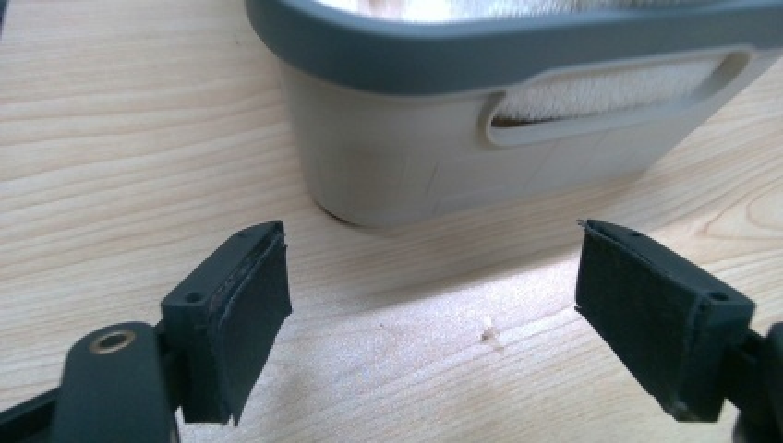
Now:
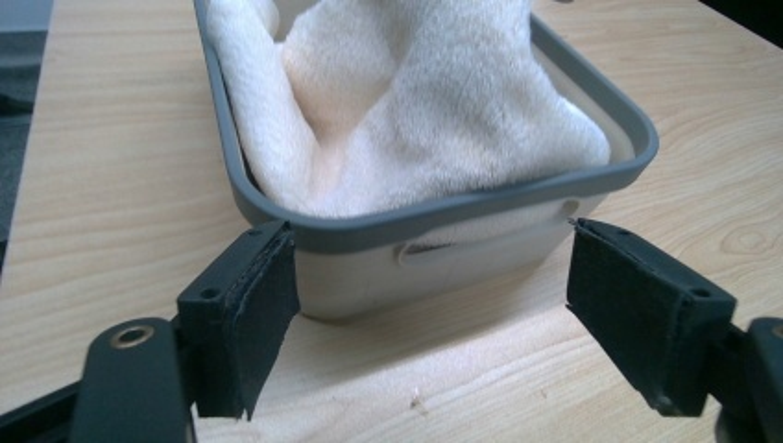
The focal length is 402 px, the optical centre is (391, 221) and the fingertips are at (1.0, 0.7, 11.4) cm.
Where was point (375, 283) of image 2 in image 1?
[444, 172]
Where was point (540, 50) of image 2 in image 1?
out of view
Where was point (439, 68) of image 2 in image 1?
out of view
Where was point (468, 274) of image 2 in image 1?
[555, 178]
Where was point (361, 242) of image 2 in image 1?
[441, 76]
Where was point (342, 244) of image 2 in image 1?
[413, 75]
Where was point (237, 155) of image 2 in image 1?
out of view
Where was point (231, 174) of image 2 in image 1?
out of view
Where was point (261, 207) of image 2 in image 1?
[291, 5]
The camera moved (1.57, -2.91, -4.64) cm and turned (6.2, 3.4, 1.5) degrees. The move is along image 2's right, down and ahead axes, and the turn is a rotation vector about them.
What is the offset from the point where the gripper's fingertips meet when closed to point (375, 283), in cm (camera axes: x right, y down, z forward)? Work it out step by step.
In image 1: (444, 172)
Lens distortion: small
Corrected for the turn = (444, 172) rotated by (-6.2, -3.4, -1.5) degrees = (419, 215)
Parallax in y = 215 − 283 = -68 px
Pixels from centre = 215 − 221 = -6 px
Depth = (focal length × move down − pixels from centre × move ahead) / parallax = (402 × (-2.91) − (-6) × (-4.64)) / (-68) = (-1169.82 − 27.84) / (-68) = -1197.66 / (-68) = 17.6 cm
Right of the camera = (x − centre x) × depth / focal length = (375 − 391) × 17.6 / 402 = -0.7 cm
Down from the camera = (y − centre y) × depth / focal length = (283 − 221) × 17.6 / 402 = 2.7 cm
From the fingertips = (right, down, depth) − fingertips = (-0.7, 2.7, 17.6) − (1.0, 0.7, 11.4) = (-1.7, 2.0, 6.2) cm
If I closed now, would that point be between the fingertips? no
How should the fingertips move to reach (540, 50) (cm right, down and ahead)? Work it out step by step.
In image 1: out of view, so can't triangulate
Depth by eye ≈ 24.6 cm
Right of the camera = (x − centre x) × depth / focal length = (540 − 391) × 24.6 / 402 = 9.1 cm
Down from the camera = (y − centre y) × depth / focal length = (50 − 221) × 24.6 / 402 = -10.5 cm
From the fingertips = (right, down, depth) − fingertips = (9.1, -10.5, 24.6) − (1.0, 0.7, 11.4) = (8.1, -11.2, 13.2) cm
If I closed now, would that point be between the fingertips? no
